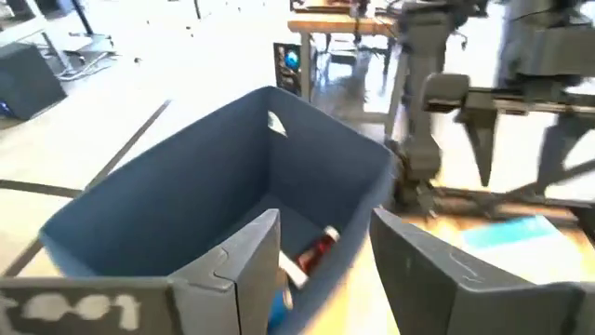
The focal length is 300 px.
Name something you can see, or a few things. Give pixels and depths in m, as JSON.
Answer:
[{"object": "red-white bottle", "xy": [314, 253], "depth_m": 0.563}]

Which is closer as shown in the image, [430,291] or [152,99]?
[430,291]

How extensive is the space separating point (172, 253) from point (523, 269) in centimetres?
62.4

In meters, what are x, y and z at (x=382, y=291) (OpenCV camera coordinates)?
(0.152, 0.222, 0.549)

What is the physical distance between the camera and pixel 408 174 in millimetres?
628

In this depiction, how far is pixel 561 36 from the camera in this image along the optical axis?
0.25 metres

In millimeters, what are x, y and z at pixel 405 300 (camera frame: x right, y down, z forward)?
(28, 34, 78)

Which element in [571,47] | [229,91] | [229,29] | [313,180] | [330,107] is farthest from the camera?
[229,29]

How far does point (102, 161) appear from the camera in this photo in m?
2.27

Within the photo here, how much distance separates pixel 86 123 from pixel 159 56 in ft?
4.74

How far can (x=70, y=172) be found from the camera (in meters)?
2.18

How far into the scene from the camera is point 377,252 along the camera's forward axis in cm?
9.5

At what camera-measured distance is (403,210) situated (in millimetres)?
669

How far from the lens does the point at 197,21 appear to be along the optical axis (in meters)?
4.32

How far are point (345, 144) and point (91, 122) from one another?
9.723 ft

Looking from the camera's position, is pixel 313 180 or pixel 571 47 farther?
pixel 313 180

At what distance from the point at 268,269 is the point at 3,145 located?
341.0 centimetres

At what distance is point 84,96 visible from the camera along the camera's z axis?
3.06 meters
